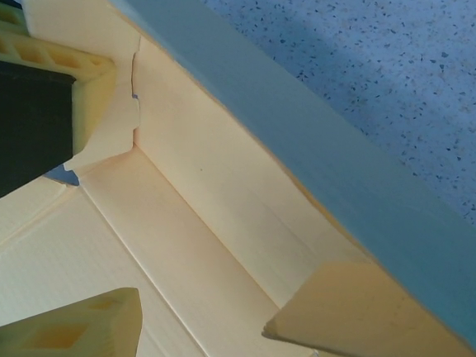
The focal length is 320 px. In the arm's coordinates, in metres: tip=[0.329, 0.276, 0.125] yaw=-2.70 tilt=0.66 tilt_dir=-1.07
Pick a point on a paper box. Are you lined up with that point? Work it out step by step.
Paper box: at (247, 188)
Where the gripper would land if lowered vertically: (233, 280)
Offset right in the image ≈ 0.008 m
Offset up in the image ≈ 0.040 m
Image right, in the arm's axes = (cos(yaw), sin(yaw)) = (cos(-2.70), sin(-2.70)) = (-0.904, -0.427)
Image up, in the arm's axes = (-sin(yaw), cos(yaw)) = (0.427, -0.904)
Move = offset right × image right + offset up × image up = 0.008 × (-0.904, -0.427) + 0.040 × (0.427, -0.904) = (0.010, -0.040) m
Target = tip + move = (0.329, 0.276) + (0.010, -0.040) = (0.339, 0.236) m
Distance to move = √(0.010² + (-0.040)²) = 0.041 m
Lined up (within 0.02 m)? 0.041 ≥ 0.02, so no
